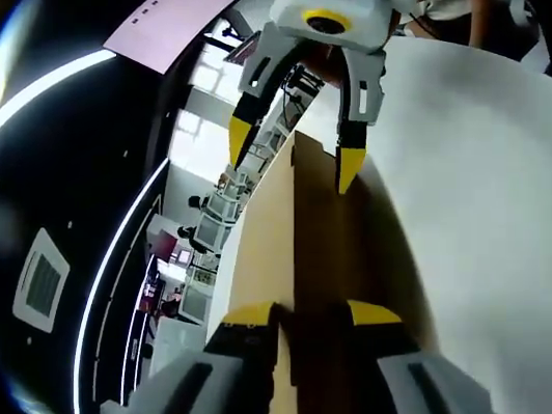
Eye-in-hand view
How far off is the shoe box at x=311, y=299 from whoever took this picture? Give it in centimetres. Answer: 11.3 cm
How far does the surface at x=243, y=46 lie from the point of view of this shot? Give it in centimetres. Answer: 72.1 cm
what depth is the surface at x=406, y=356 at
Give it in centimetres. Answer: 5.5 cm
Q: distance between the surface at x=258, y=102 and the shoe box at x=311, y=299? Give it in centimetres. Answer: 14.8 cm
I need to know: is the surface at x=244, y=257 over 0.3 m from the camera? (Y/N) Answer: N
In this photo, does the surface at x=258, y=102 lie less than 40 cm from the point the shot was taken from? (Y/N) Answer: Y
